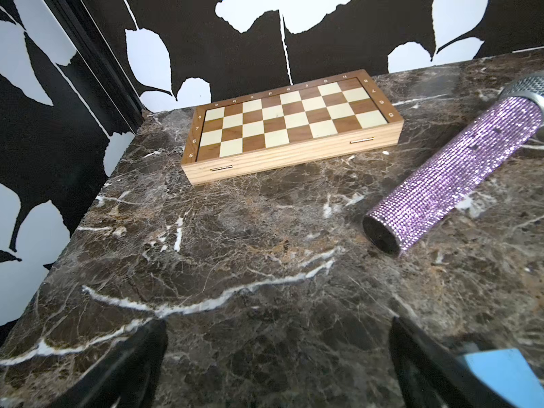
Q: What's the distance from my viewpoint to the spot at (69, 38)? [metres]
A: 0.342 metres
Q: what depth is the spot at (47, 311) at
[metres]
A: 0.200 metres
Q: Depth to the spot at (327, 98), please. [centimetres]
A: 27.8 centimetres
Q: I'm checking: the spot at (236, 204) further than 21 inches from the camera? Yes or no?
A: no
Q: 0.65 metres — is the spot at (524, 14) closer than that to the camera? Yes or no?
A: yes
